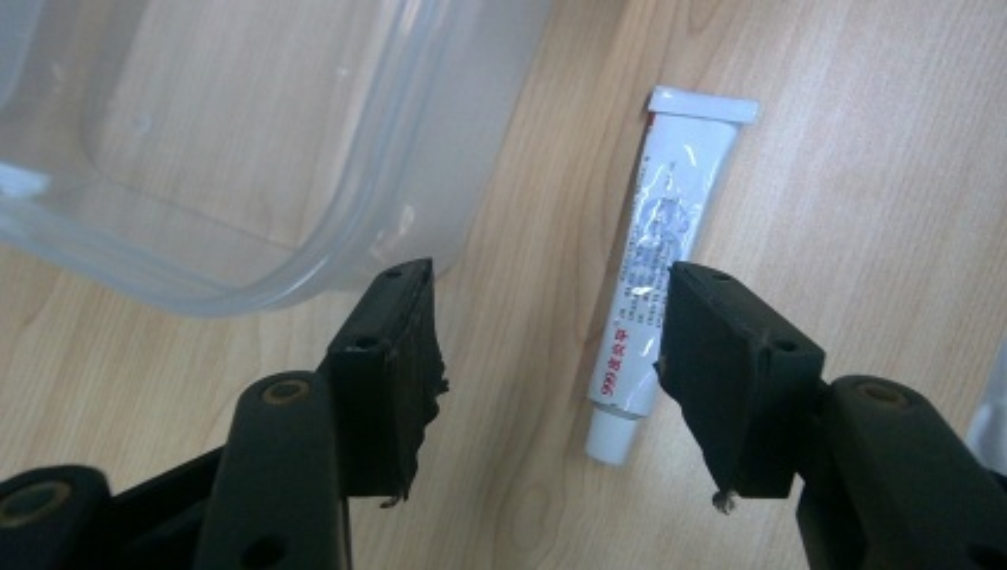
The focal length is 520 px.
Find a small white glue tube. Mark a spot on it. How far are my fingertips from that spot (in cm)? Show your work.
Where the fingertips would meet: at (547, 319), depth: about 11.4 cm
Small white glue tube: at (697, 122), depth: about 17.2 cm
Ahead = object depth - fingertip depth = 17.2 - 11.4 = 5.8 cm
Right of the fingertips: about 5.5 cm
Down from the fingertips: about -6.2 cm
Straight-line distance = sqrt(ahead^2 + right^2 + down^2) = sqrt(5.8^2 + 5.5^2 + (-6.2)^2) = 10.1 cm
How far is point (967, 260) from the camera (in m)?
0.167
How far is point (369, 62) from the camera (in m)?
0.200
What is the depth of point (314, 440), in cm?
6.1
